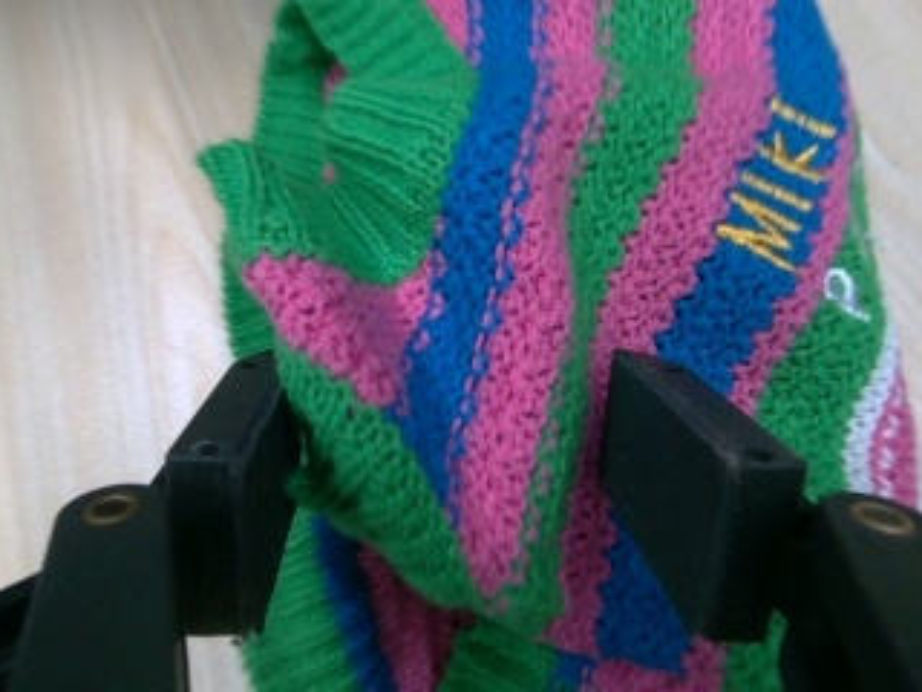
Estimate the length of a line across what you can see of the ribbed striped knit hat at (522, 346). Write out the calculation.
True size ≈ 12.1 cm
Edge pixels: (231, 346), (897, 346)
Size in pixels = 897 - 231 = 666 px
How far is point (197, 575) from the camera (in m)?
0.067
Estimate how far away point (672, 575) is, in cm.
7.3
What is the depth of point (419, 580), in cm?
8.5
